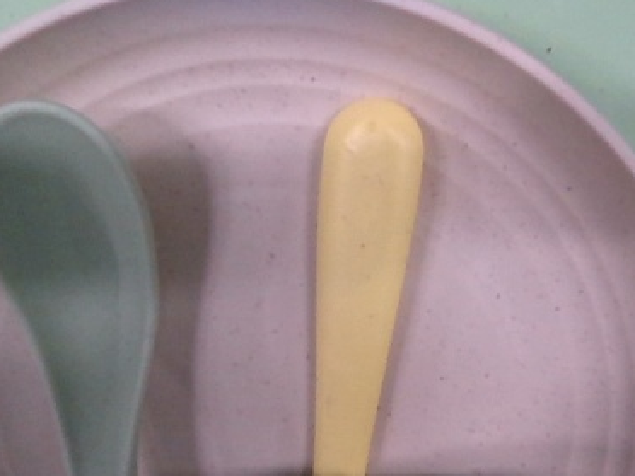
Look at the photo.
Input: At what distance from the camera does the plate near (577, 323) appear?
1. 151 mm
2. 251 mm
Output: 1. 151 mm
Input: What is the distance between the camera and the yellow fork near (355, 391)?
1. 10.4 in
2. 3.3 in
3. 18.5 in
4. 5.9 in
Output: 4. 5.9 in
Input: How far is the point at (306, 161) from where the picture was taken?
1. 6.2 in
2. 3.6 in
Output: 1. 6.2 in
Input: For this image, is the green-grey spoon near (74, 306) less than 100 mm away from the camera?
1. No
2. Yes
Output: 1. No
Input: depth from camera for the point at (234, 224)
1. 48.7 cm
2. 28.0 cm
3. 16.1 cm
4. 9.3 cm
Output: 3. 16.1 cm
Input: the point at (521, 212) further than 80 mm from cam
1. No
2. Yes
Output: 2. Yes
